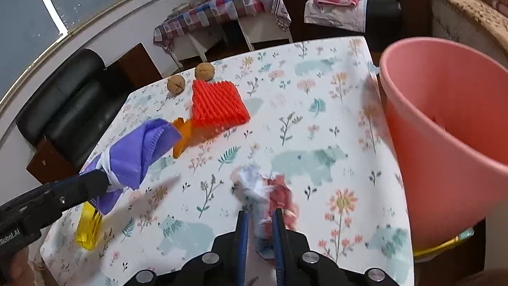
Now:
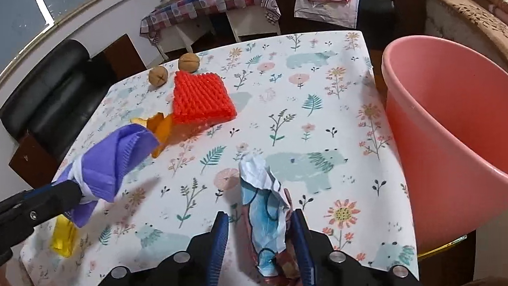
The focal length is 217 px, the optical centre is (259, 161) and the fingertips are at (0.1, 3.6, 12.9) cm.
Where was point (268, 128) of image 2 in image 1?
[278, 129]
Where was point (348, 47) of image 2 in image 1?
[351, 53]
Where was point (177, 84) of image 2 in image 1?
[195, 92]
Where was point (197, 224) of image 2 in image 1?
[215, 214]
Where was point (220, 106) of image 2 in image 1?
[235, 111]
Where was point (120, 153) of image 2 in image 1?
[147, 144]
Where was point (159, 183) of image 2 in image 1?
[180, 180]
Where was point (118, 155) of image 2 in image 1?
[144, 146]
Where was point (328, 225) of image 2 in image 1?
[329, 212]
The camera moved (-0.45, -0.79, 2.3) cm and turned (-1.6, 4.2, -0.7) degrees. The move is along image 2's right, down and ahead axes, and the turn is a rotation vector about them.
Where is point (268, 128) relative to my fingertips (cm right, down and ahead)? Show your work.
Same point in image 1: (278, 129)
Lens distortion: small
With the camera's turn undone = (278, 129) rotated by (1.6, -4.2, 0.7) degrees = (263, 123)
Shift in x = 263 - 268 = -5 px, too small to triangulate
Depth by eye ≈ 19.6 cm
Right of the camera = (x - centre x) * depth / focal length = (268 - 259) * 19.6 / 217 = 0.8 cm
Down from the camera = (y - centre y) * depth / focal length = (128 - 161) * 19.6 / 217 = -3.0 cm
Offset = (right, down, depth) - fingertips = (0.8, -3.0, 19.6) - (0.1, 3.6, 12.9) = (0.7, -6.6, 6.7) cm
Would the fingertips close on that exact spot? no
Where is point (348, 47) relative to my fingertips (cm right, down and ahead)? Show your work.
Same point in image 1: (351, 53)
Lens distortion: too large to triangulate
Depth by eye ≈ 23.7 cm
Right of the camera ≈ 11.6 cm
Down from the camera ≈ -14.7 cm
Offset = (right, down, depth) - fingertips = (11.6, -14.7, 23.7) - (0.1, 3.6, 12.9) = (11.5, -18.3, 10.8) cm
Would the fingertips close on that exact spot? no
